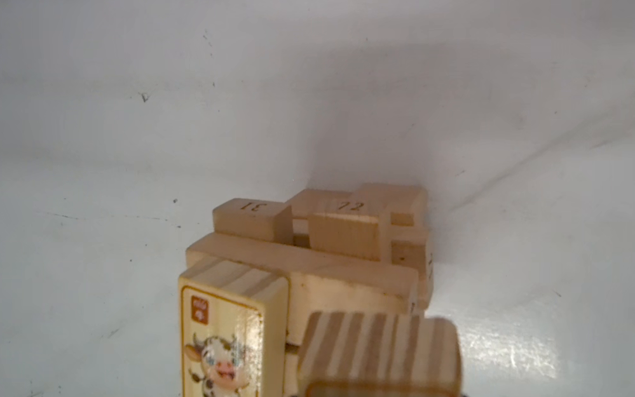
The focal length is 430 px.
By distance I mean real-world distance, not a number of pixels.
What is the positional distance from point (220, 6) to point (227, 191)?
0.274ft

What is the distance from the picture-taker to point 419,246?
0.467ft

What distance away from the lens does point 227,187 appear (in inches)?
8.89

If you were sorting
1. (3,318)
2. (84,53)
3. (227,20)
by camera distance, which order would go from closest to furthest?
(227,20) < (84,53) < (3,318)

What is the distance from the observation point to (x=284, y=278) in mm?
131

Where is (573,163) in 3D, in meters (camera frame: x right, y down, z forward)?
(0.100, -0.013, 0.153)

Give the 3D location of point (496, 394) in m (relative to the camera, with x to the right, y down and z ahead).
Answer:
(0.085, 0.086, 0.194)

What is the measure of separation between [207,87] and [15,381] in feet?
0.93

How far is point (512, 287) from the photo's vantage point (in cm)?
17.7

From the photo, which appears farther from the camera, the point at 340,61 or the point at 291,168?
the point at 291,168

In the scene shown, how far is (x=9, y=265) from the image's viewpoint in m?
0.32

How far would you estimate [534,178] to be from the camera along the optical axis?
16.1 cm

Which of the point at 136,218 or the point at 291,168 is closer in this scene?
the point at 291,168

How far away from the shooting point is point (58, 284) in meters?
0.30

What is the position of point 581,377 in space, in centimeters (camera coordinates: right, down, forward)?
(11.6, 7.3, 17.5)

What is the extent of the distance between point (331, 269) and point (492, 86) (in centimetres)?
9.3

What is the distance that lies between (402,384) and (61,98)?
25.4 cm

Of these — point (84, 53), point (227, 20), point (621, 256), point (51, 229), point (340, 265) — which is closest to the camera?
point (340, 265)

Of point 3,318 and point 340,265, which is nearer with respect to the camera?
point 340,265

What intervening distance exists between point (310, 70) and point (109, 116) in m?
0.12

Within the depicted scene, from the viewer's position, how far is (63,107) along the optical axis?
0.26 metres

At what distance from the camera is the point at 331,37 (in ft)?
0.59

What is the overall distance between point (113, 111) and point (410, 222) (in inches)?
6.87
